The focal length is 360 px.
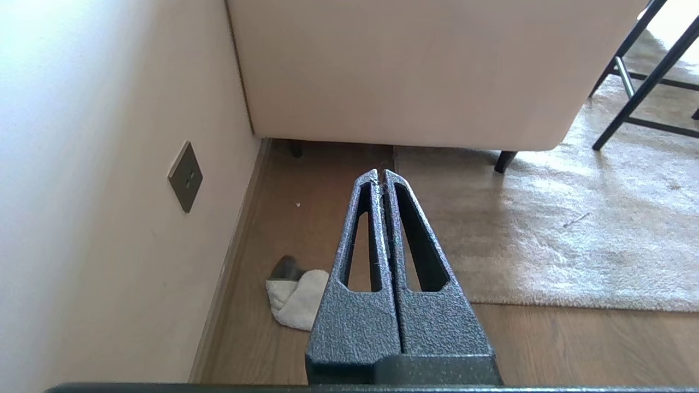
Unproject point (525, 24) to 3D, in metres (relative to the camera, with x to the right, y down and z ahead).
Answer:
(0.366, -0.372, 0.732)

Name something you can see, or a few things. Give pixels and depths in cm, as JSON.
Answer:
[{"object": "floor", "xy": [306, 218], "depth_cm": 98.9}]

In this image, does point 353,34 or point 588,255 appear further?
point 588,255

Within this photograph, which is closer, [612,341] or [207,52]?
[207,52]

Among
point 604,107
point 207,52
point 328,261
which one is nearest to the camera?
point 207,52

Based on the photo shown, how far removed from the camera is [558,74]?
0.82 metres

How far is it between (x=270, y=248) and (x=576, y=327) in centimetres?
75.6

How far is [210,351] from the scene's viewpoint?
70.0 cm

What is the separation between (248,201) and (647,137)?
142.9 cm

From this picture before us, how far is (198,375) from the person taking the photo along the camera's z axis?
0.66 metres

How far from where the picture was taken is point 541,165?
1.16 m

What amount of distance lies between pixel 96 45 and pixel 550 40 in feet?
2.68

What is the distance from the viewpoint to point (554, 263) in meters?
0.92

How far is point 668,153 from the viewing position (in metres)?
1.24

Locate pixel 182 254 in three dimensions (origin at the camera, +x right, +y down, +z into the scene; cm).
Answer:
(-27.2, 8.4, 58.1)

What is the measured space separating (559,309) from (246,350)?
72.7 centimetres

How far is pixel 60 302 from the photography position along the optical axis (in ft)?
1.07

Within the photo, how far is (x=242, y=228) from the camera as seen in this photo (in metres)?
0.90
